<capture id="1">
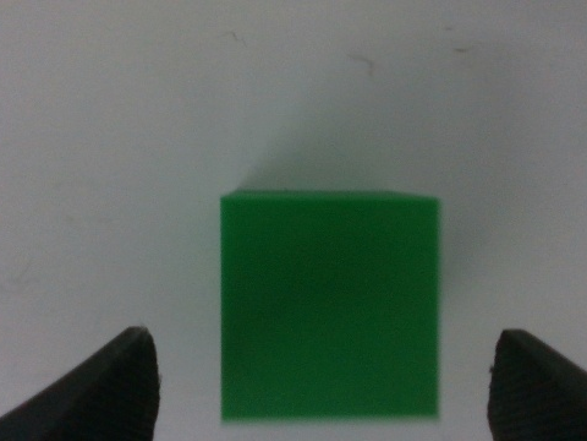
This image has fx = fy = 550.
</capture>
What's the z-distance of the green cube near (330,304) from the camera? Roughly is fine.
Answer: 136 mm.
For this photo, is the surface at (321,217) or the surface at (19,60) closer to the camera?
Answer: The surface at (321,217).
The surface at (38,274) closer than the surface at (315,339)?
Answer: No.
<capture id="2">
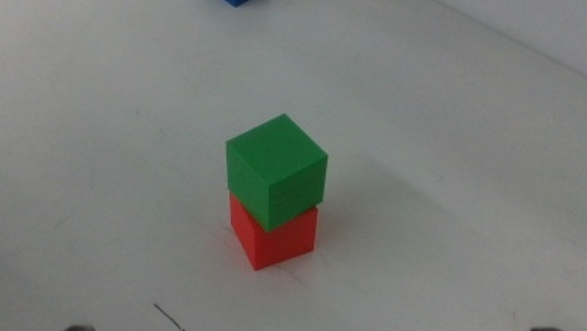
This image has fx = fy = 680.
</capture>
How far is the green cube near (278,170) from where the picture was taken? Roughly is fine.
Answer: 444 mm.
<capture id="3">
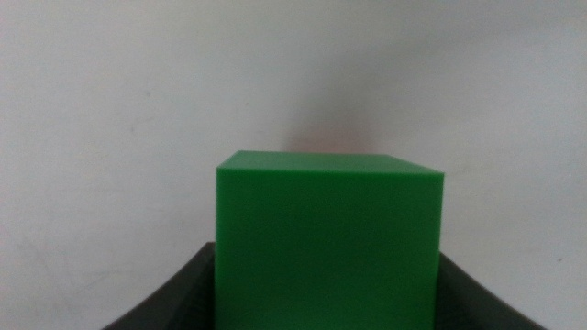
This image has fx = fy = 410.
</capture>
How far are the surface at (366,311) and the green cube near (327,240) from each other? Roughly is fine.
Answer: 20 mm.
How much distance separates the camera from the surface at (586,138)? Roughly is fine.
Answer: 197 mm.
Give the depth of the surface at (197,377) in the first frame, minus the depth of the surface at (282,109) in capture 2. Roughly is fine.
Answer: -453 mm.
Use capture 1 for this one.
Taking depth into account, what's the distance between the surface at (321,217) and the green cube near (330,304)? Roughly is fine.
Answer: 21 mm.
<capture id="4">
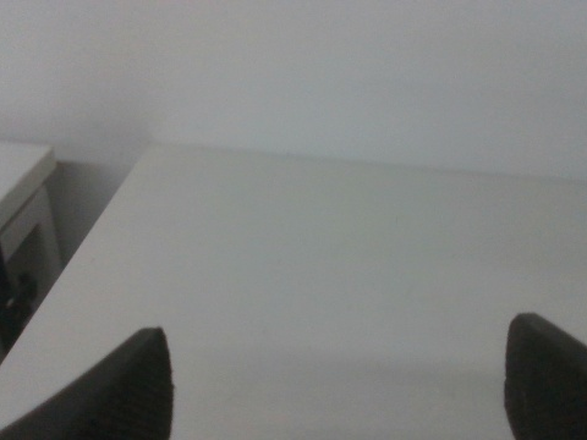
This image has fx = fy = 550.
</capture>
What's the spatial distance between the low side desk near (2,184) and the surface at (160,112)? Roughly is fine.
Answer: 181 mm.
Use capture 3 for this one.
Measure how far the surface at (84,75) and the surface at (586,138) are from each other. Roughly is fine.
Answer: 245 mm.
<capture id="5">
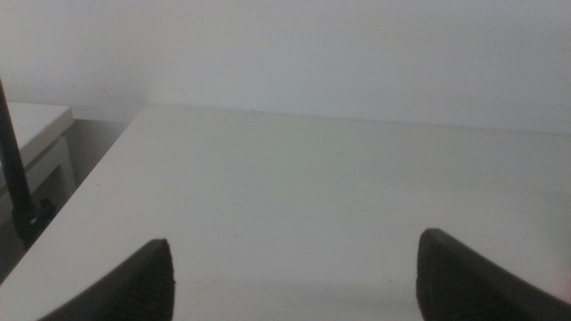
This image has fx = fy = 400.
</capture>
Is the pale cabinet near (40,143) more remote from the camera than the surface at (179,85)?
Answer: No.
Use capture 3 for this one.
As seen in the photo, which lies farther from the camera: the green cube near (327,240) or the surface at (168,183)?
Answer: The surface at (168,183).
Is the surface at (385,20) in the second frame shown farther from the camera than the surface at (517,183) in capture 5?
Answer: Yes.
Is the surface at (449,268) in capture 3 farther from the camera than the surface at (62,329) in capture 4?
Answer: No.
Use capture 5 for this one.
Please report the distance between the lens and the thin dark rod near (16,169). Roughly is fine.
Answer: 400 mm.
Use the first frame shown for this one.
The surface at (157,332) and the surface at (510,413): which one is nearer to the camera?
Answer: The surface at (510,413).
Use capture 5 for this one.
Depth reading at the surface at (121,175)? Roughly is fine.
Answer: 457 mm.
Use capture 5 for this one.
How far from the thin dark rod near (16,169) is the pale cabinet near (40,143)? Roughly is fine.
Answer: 132 mm.
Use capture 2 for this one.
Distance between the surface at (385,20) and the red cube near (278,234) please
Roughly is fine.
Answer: 329 mm.
